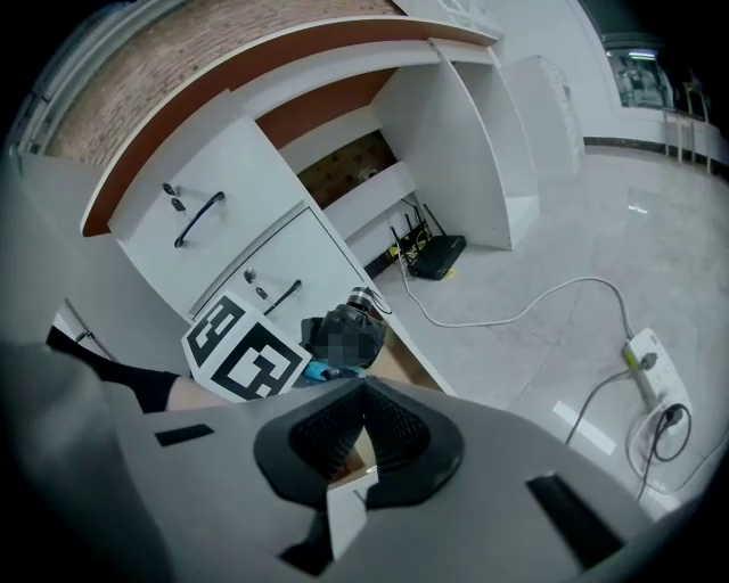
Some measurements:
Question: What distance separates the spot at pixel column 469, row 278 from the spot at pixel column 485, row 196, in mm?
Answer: 284 millimetres.

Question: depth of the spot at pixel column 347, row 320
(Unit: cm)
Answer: 23.2 centimetres.

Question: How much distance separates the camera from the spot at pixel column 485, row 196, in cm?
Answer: 45.5 centimetres.

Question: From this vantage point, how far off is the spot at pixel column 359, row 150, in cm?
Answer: 69.2 centimetres.

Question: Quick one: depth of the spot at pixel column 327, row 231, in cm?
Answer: 28.3 centimetres.

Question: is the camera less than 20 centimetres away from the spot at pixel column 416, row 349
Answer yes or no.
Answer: No.

